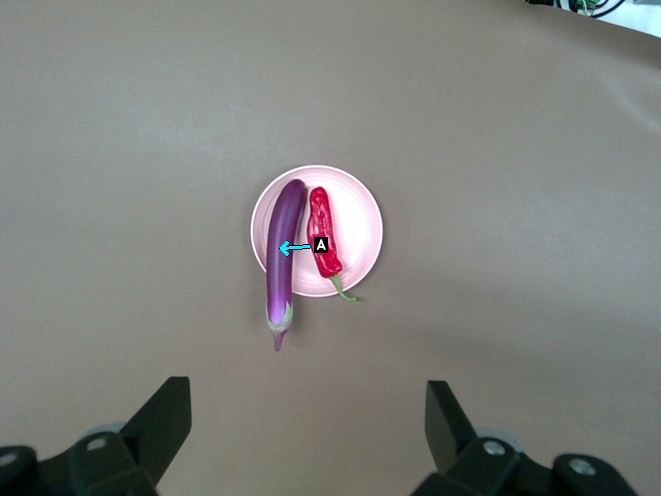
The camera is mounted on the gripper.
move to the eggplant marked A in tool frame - Left by 7 cm; up by 3 cm; forward by 41 cm.
